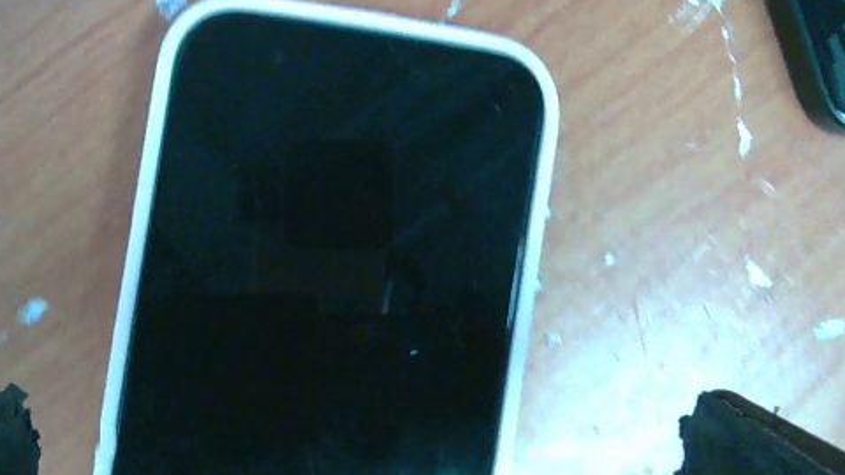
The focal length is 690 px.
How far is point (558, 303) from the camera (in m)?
0.139
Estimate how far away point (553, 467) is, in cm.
13.9
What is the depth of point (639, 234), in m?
0.140
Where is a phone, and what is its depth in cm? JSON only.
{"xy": [321, 343], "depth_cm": 12.8}
